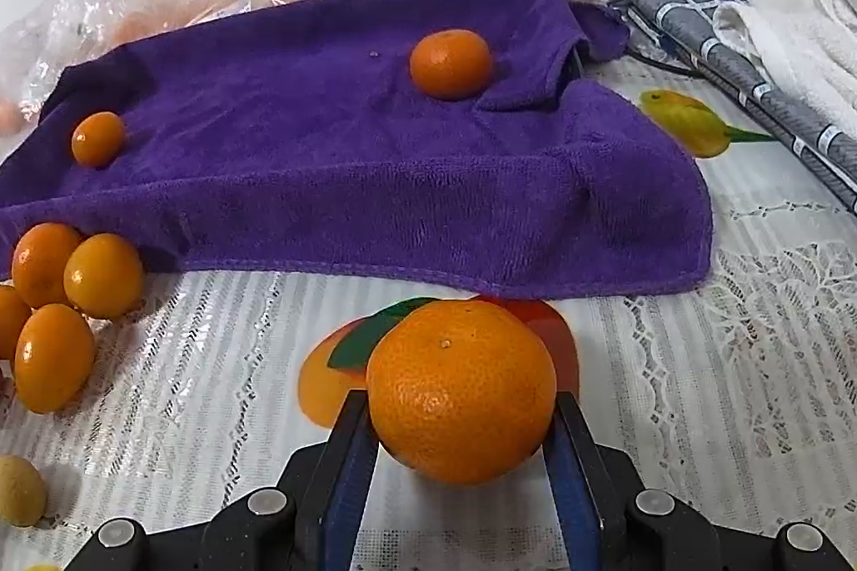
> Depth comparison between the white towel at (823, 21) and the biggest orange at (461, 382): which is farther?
the white towel
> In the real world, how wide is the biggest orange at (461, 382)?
3.9 centimeters
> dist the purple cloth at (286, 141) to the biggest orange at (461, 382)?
18.2 centimeters
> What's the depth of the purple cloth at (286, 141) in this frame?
23.4 centimeters
